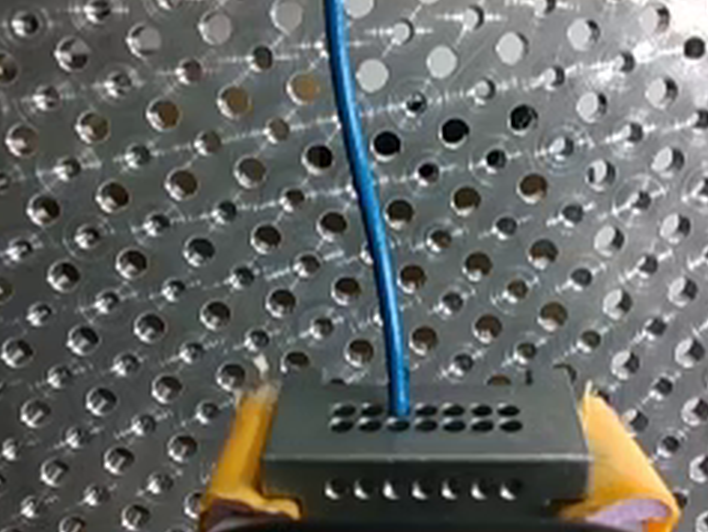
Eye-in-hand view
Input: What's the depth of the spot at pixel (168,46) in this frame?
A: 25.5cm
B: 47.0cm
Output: A
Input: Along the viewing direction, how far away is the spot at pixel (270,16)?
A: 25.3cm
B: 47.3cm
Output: A
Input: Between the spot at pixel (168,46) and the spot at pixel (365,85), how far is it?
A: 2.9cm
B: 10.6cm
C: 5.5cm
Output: C
